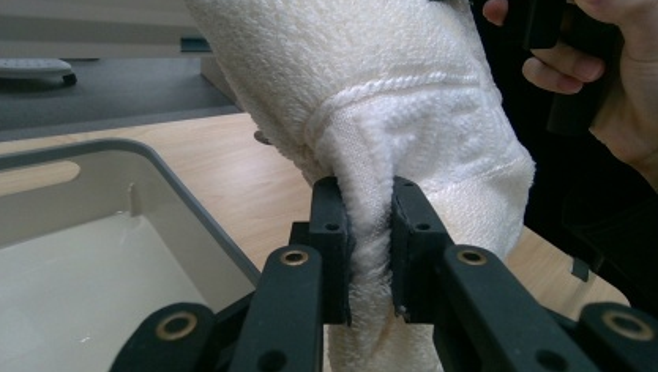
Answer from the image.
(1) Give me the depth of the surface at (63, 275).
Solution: The surface at (63, 275) sits 0.293m from the camera.
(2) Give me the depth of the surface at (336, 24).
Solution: The surface at (336, 24) sits 0.117m from the camera.
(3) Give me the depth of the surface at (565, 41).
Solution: The surface at (565, 41) sits 0.207m from the camera.
